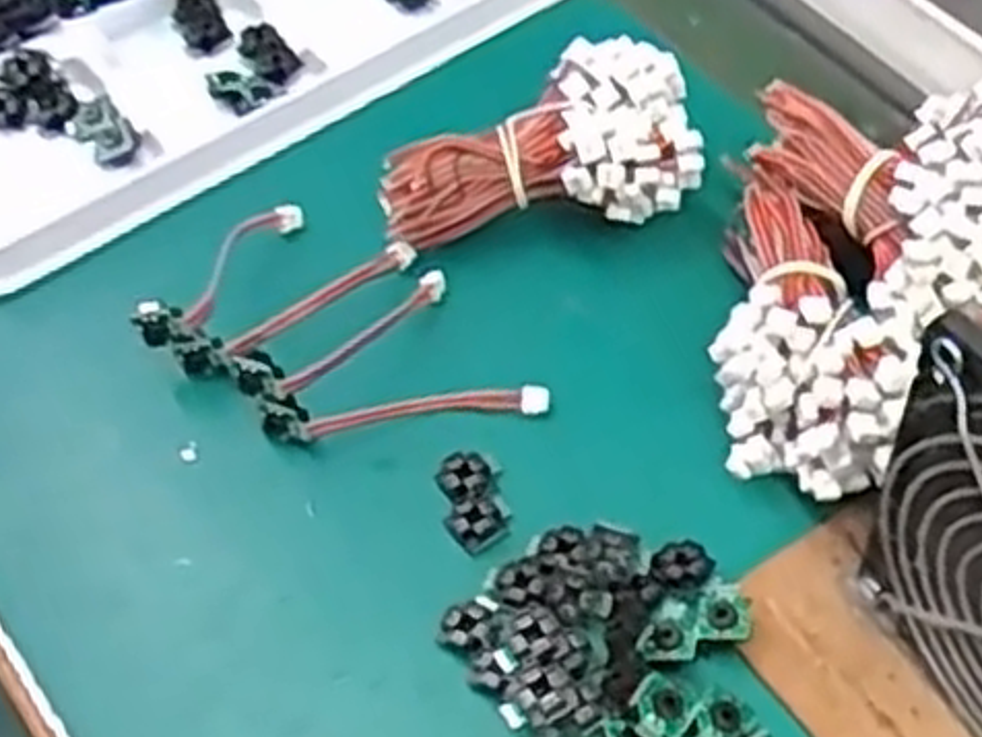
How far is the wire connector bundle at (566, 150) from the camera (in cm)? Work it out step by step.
Edges: (380, 179), (703, 137)
True span ≈ 10.8 cm
Apparent span = √((703 − 380)² + (179 − 137)²) = 326 px
Focal length ≈ 1370 px
Distance from the camera = focal length × true span ÷ apparent span = 1370 × 10.8 ÷ 326 = 45.4 cm
